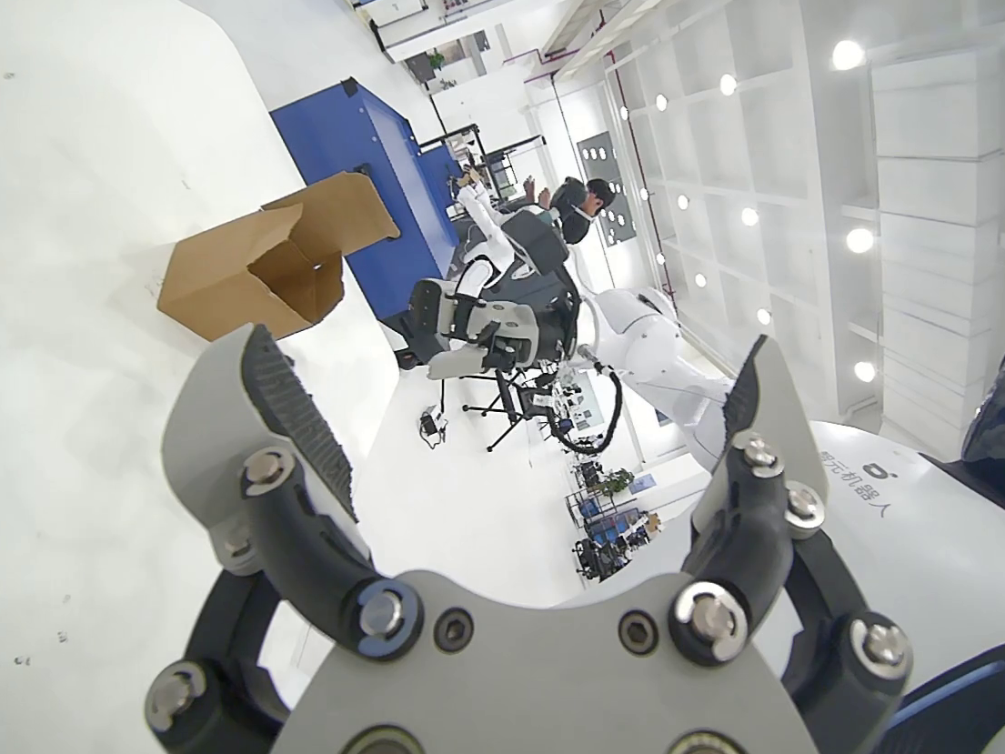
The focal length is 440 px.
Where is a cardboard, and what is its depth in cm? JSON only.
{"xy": [234, 292], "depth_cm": 33.0}
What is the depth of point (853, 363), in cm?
467.6
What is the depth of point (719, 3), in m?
4.333
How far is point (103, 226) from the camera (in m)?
0.297
